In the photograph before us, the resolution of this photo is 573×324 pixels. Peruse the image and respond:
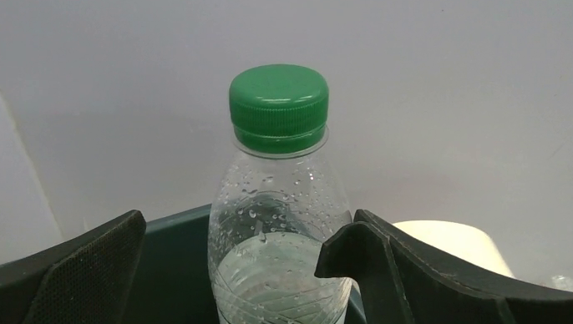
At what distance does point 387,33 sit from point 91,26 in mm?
289

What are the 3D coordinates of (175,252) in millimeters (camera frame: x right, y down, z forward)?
(-89, 72, 282)

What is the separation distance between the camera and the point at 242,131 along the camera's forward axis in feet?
0.386

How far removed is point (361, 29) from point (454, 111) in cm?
15.7

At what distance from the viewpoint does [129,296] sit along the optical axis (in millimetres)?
282

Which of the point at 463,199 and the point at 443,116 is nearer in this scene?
the point at 443,116

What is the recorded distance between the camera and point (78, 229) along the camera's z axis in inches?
20.54

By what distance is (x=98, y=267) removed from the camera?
10.3 centimetres

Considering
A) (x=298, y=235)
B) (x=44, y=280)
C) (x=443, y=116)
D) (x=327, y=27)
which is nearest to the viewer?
(x=44, y=280)

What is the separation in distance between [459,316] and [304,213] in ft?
0.209

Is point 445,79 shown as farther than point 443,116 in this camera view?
No

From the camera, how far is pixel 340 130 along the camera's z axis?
0.438 m

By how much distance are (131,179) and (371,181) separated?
32.1 centimetres

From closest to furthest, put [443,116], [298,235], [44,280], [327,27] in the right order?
[44,280] → [298,235] → [327,27] → [443,116]

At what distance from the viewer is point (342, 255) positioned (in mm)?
131

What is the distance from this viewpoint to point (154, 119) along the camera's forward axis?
0.411 metres

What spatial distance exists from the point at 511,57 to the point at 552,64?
4.9 cm

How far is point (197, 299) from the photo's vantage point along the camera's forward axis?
0.325 metres

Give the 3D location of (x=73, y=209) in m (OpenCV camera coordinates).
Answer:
(-0.305, 0.067, 0.494)

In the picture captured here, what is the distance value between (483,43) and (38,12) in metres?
0.437

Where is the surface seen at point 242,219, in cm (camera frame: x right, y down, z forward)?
(-1.6, 2.1, 12.9)

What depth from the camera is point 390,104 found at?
1.379ft

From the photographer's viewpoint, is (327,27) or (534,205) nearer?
(327,27)
